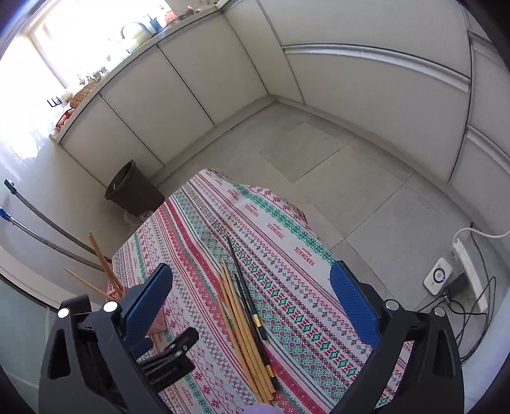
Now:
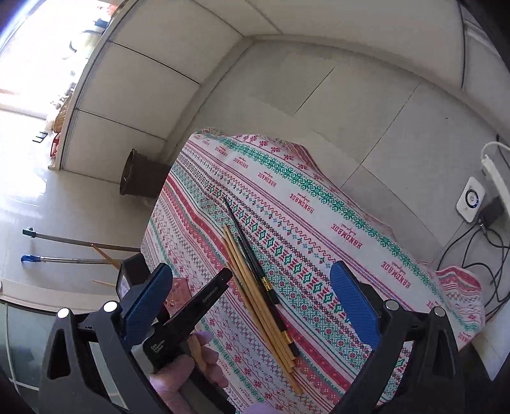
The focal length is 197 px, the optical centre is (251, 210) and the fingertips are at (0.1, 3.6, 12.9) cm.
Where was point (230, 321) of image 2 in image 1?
[207, 351]
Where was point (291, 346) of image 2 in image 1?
[272, 380]
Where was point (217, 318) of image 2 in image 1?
[192, 347]
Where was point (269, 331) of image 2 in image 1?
[251, 364]
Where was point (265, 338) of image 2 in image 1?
[246, 370]
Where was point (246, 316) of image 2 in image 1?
[227, 349]
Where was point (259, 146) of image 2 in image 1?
[272, 201]
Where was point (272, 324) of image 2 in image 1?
[256, 358]
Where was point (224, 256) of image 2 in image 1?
[216, 289]
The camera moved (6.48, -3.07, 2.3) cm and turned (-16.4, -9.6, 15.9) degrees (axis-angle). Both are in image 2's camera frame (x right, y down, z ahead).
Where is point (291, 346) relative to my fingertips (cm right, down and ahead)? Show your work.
In image 1: (272, 380)
Lens distortion: too large to triangulate
Depth ≈ 20.5 cm
Right of the camera ≈ 5.1 cm
Down from the camera ≈ 17.6 cm
From the fingertips = (right, down, depth) - fingertips = (5.1, 17.6, 20.5) - (0.1, 3.6, 12.9) = (5.0, 14.0, 7.6) cm
Is that point where the fingertips would close? no
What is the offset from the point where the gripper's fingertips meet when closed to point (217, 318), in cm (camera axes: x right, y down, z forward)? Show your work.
In image 1: (192, 347)
Lens distortion: significant, but it mostly cancels in the depth
Corrected for the turn = (192, 347) rotated by (16.4, 9.6, -15.9) degrees = (258, 279)
Shift in x = 258 - 217 = 41 px
Pixels from centre = 258 - 251 = 7 px
Depth = (focal length · move right - pixels from centre · move ahead) / shift = (197 · 6.48 - 7 · 2.3) / 41 = (1276.56 - 16.1) / 41 = 1260.46 / 41 = 30.7 cm
Right of the camera ≈ -6.1 cm
Down from the camera ≈ 19.1 cm
From the fingertips = (right, down, depth) - fingertips = (-6.1, 19.1, 30.7) - (0.1, 3.6, 12.9) = (-6.2, 15.5, 17.8) cm
Is that point where the fingertips would close? no
